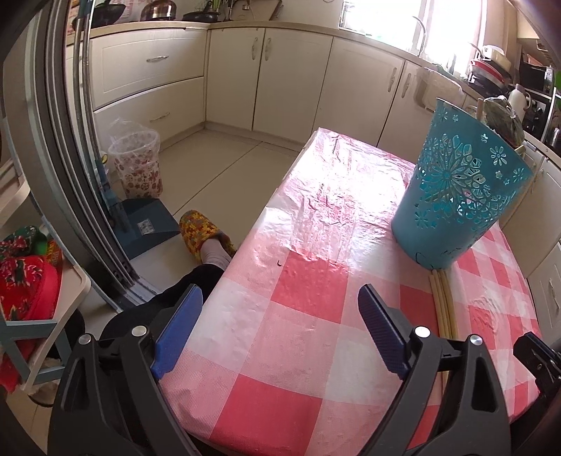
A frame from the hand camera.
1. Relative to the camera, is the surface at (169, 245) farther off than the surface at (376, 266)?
Yes
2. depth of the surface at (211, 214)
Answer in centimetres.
82.8
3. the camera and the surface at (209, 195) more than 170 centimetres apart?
No
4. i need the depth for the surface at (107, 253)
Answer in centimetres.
41.4
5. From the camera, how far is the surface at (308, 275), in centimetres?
16.8
